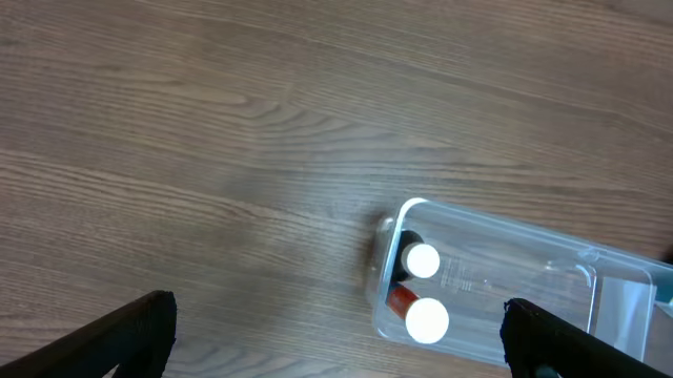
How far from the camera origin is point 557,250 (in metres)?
0.438

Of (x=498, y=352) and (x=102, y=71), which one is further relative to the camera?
(x=498, y=352)

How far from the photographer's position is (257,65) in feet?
1.340

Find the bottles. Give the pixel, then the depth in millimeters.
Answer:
(423, 305), 267 millimeters

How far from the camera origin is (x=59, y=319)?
353 mm

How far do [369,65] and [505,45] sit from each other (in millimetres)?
192

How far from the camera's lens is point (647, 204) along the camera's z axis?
18.23 inches

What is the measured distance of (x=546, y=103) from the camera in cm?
45.7

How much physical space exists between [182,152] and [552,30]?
0.514 metres

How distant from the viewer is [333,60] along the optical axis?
16.63 inches

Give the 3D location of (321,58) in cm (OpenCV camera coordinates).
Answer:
(-2.1, -16.3, 42.0)

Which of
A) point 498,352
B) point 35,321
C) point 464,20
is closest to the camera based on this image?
point 35,321

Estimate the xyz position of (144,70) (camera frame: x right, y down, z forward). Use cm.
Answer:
(-22.3, -13.7, 39.0)

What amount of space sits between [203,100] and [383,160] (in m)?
0.223

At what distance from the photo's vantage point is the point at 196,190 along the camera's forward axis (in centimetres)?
38.5

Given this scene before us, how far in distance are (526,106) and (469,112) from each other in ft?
0.273

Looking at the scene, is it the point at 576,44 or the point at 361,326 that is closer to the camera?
the point at 361,326

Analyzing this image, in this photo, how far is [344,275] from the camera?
39.8 centimetres
